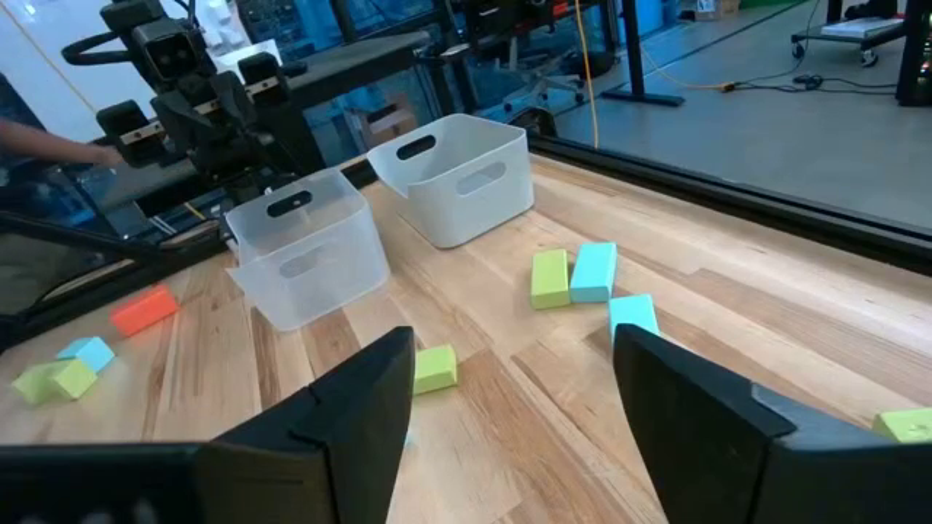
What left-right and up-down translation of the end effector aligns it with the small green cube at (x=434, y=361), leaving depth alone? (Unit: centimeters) Left: 4 cm, down: 13 cm
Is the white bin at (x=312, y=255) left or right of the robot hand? Left
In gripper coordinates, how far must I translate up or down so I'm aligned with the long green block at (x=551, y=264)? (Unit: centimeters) Down: 8 cm
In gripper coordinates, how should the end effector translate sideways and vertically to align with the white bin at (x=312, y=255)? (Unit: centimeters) Left: 16 cm, down: 9 cm
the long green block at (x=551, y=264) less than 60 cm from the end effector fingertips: Yes
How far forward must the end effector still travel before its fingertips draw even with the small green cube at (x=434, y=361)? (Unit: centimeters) Roughly 20 cm
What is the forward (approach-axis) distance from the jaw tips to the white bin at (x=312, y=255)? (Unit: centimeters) Roughly 31 cm
